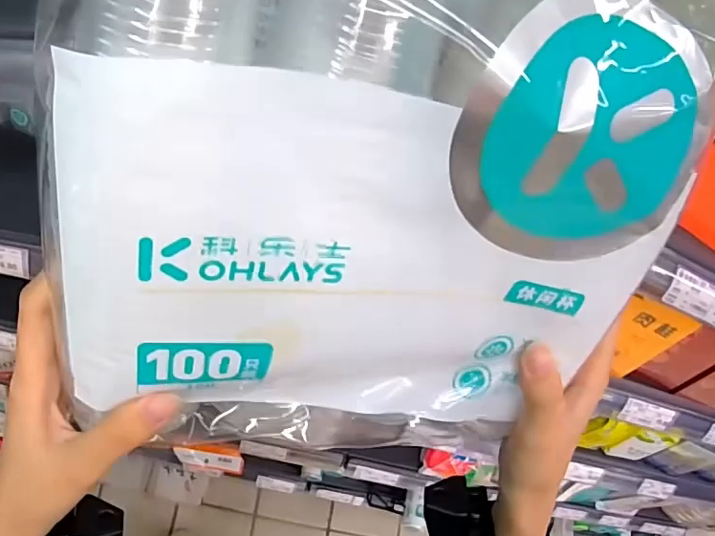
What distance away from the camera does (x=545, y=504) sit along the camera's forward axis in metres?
0.32

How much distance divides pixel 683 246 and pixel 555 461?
0.25 metres

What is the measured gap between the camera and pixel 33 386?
0.23 meters

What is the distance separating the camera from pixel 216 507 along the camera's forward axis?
4.542ft

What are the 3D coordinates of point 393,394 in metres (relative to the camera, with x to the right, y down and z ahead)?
(0.017, 0.057, 0.266)

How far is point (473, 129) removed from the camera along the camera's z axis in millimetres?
169

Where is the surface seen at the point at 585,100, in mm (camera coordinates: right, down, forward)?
(73, -54, 170)

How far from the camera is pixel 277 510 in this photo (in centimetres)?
145.5

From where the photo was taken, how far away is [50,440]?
0.23 meters

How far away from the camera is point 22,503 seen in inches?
9.00

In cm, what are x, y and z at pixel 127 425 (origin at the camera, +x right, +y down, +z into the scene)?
(-9.4, 6.5, 22.3)

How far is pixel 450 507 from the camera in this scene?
0.36m

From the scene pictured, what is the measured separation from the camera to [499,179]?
18.7 cm
